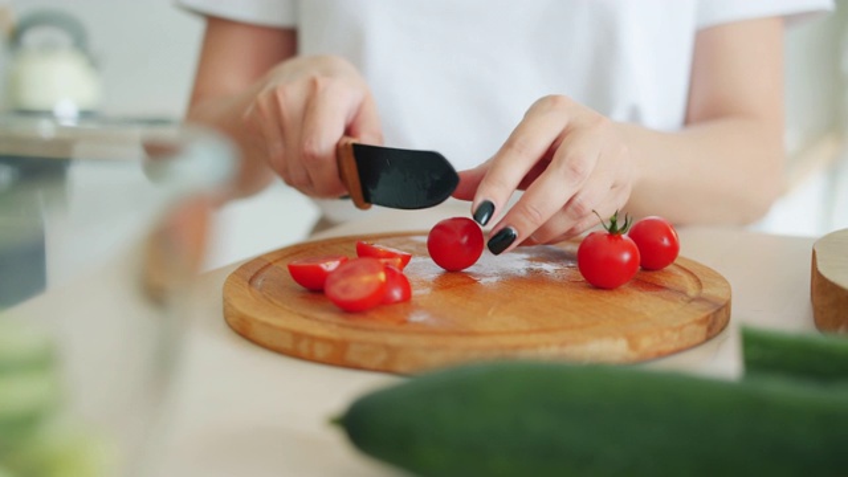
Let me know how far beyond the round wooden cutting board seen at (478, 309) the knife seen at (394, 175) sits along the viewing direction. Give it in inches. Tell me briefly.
About 5.7 inches further away.
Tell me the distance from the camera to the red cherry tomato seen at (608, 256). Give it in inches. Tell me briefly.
That's 33.9 inches.
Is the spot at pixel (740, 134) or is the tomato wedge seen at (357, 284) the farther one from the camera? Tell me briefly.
The spot at pixel (740, 134) is deeper.
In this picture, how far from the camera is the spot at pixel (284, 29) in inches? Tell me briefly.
Its depth is about 57.0 inches.
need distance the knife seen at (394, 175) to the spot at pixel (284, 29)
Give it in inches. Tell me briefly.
That's roughly 20.6 inches.
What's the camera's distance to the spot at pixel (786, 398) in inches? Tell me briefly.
Roughly 21.3 inches from the viewpoint.
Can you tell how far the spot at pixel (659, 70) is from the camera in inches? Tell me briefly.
Its depth is about 53.3 inches.
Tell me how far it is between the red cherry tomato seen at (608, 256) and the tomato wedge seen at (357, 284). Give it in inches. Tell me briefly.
Straight line: 6.3 inches.
